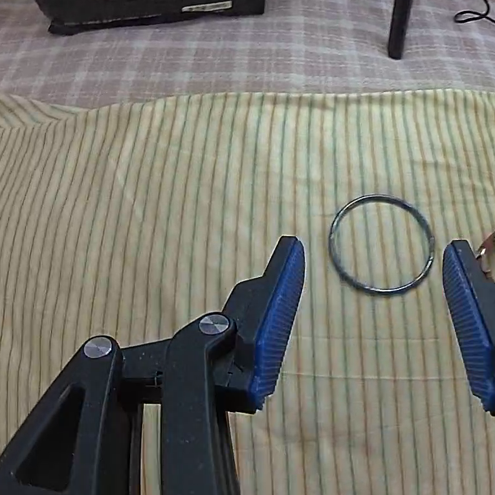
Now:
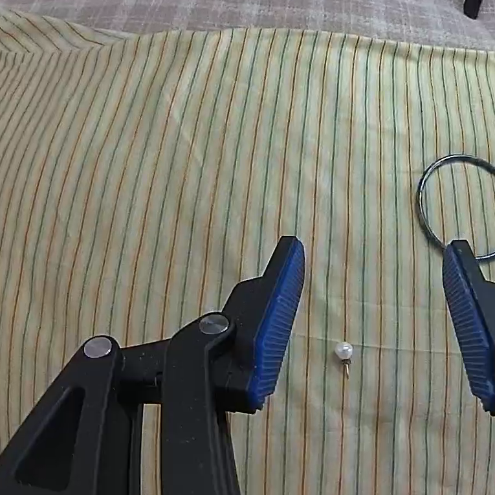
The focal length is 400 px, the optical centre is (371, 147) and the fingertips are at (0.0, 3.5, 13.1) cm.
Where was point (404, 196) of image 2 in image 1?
[317, 238]
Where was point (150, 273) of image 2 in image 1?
[103, 314]
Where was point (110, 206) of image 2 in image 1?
[70, 257]
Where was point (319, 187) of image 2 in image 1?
[240, 235]
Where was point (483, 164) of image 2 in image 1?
[397, 202]
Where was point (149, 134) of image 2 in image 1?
[99, 195]
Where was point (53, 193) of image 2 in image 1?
[25, 248]
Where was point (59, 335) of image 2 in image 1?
[36, 367]
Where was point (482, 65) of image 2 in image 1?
[399, 105]
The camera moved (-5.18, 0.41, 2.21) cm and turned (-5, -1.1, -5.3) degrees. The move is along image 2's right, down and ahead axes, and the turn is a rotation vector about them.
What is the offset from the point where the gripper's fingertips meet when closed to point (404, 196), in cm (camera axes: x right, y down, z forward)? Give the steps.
Same point in image 1: (317, 238)
Lens distortion: small
Without the rotation = (317, 238) rotated by (5, 1.1, 5.3) degrees = (319, 197)
Disparity in x = 319 - 404 = -85 px
Pixels from centre = 319 - 371 = -52 px
Depth = (focal length * move right - pixels from centre * move ahead) / disparity = (400 * (-5.18) - (-52) * 2.21) / (-85) = (-2072 - (-114.92)) / (-85) = -1957.08 / (-85) = 23.0 cm
Right of the camera = (x - centre x) * depth / focal length = (404 - 371) * 23.0 / 400 = 1.9 cm
Down from the camera = (y - centre y) * depth / focal length = (196 - 147) * 23.0 / 400 = 2.8 cm
Offset = (right, down, depth) - fingertips = (1.9, 2.8, 23.0) - (0.0, 3.5, 13.1) = (1.9, -0.7, 9.9) cm
Would the fingertips close on that exact spot? no
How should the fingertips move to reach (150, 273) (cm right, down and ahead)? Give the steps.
Same point in image 1: (103, 314)
Lens distortion: too large to triangulate
Estimated depth ~ 17.0 cm
Right of the camera ~ -11.0 cm
Down from the camera ~ 6.3 cm
Offset = (right, down, depth) - fingertips = (-11.0, 6.3, 17.0) - (0.0, 3.5, 13.1) = (-11.0, 2.8, 3.9) cm
Would the fingertips close on that exact spot? no
